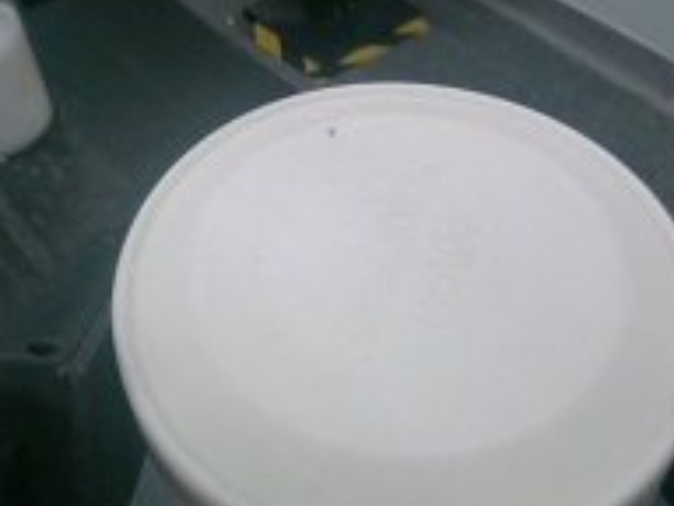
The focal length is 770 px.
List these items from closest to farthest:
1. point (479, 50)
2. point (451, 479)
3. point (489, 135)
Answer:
point (451, 479)
point (489, 135)
point (479, 50)

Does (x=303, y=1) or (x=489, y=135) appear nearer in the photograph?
(x=489, y=135)

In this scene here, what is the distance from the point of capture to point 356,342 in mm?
77

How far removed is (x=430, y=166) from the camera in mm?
91

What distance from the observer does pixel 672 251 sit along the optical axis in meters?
0.08

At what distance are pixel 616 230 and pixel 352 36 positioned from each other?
1706mm

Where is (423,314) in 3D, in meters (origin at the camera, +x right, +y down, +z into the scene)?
(0.009, 0.006, 0.079)

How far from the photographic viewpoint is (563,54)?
69.55 inches

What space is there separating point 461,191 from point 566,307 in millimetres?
18

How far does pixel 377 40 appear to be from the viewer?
1717mm

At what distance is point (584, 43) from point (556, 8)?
0.11m

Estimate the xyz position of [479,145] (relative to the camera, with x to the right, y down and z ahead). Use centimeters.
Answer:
(1.7, -1.3, 9.3)

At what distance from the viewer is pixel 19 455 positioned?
0.247 ft

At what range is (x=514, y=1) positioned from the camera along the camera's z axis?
6.240 feet

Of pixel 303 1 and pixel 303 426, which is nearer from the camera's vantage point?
pixel 303 426

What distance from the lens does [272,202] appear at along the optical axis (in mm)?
88

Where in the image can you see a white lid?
(408, 310)
